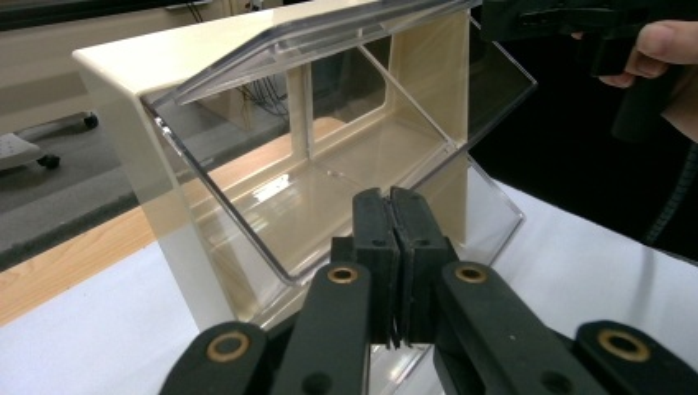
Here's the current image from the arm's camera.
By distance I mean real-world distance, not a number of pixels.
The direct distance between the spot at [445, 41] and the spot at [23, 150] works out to 1715 millimetres.
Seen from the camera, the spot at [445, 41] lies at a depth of 309 millimetres.
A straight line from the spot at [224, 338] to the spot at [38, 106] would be 1492 millimetres long.
